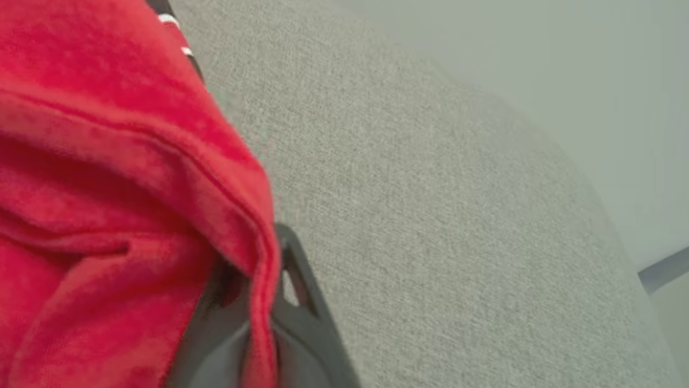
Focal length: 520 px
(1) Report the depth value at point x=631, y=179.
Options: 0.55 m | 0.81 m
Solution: 0.81 m
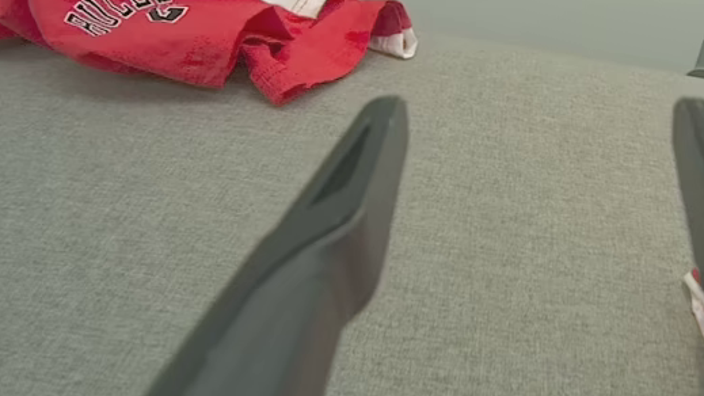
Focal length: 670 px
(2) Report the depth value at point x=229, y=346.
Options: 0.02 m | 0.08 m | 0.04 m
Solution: 0.08 m
